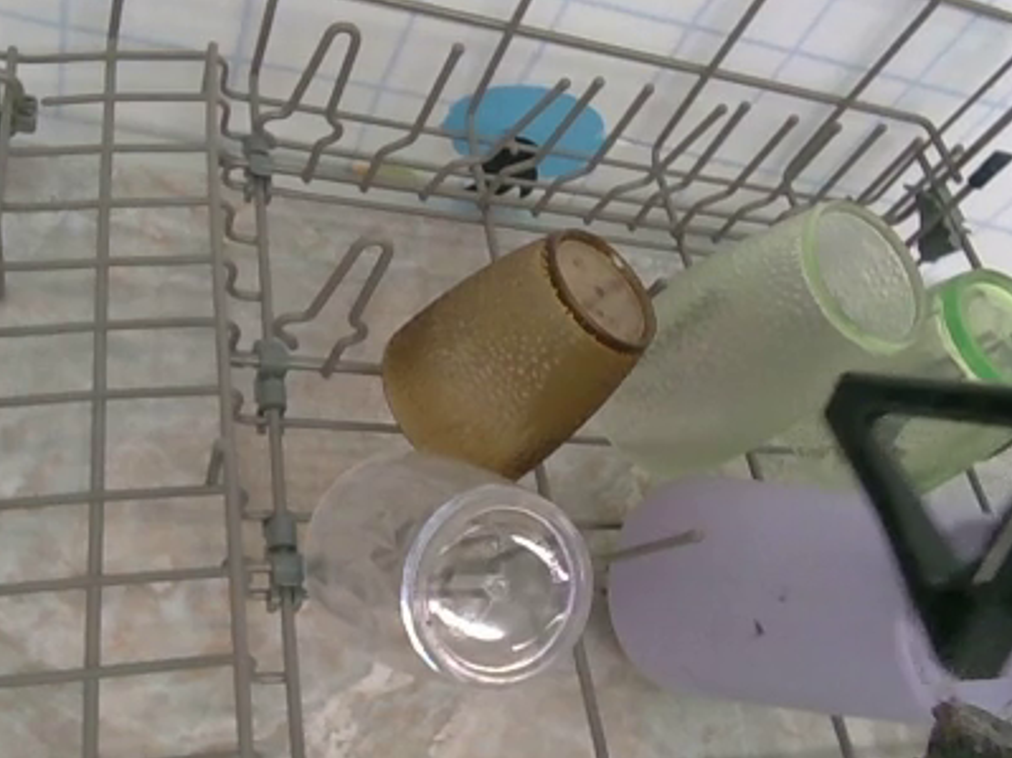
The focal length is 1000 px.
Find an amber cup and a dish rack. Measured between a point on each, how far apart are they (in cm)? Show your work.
Amber cup: pixel (516, 356), depth ~ 32.5 cm
Dish rack: pixel (257, 204), depth ~ 45.4 cm
Difference in the image plane ~ 13.2 cm
Depth difference = 45.4 - 32.5 = 12.9 cm
Distance = sqrt(difference in the image plane**2 + depth difference**2) = sqrt(13.2**2 + 12.9**2) = 18.5 cm
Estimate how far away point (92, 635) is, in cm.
34.1
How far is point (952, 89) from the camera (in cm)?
53.4
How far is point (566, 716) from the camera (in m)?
0.389
